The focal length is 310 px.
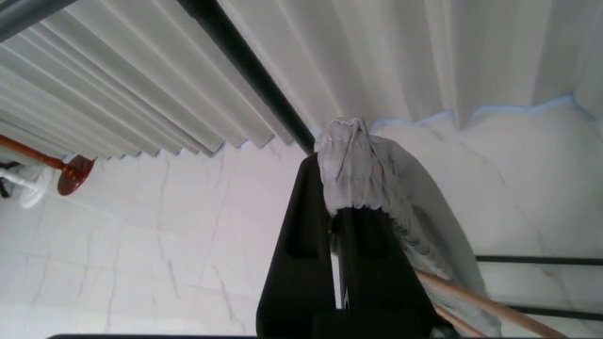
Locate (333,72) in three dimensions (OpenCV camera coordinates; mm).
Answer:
(115, -357, 1127)

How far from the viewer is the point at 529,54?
0.92 metres

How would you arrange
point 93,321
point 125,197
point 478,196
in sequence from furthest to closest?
point 125,197 > point 93,321 > point 478,196

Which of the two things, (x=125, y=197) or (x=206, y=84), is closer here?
(x=206, y=84)

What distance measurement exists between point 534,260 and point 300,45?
3.316 feet

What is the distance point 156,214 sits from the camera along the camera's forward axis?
70.84 inches

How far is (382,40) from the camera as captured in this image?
3.334 ft

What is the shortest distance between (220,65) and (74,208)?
1853 mm

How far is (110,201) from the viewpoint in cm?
206.3

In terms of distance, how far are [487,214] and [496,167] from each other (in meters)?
0.18

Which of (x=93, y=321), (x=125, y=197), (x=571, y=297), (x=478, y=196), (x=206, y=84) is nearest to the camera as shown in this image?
(x=571, y=297)

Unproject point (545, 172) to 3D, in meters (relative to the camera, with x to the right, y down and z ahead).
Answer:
(0.821, 0.010, 1.024)

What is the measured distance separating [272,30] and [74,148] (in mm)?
2024

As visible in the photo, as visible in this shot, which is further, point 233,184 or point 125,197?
point 125,197

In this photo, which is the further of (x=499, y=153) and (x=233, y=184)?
(x=233, y=184)

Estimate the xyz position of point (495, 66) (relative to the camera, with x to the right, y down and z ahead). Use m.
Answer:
(0.639, -0.343, 1.007)

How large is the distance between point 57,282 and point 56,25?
64.07 inches

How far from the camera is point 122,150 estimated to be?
211.2 centimetres

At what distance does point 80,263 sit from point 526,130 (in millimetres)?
2459

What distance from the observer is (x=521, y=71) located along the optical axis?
99.1 cm

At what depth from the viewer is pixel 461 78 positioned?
3.304 ft

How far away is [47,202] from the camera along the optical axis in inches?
96.03

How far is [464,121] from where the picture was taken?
1185 mm
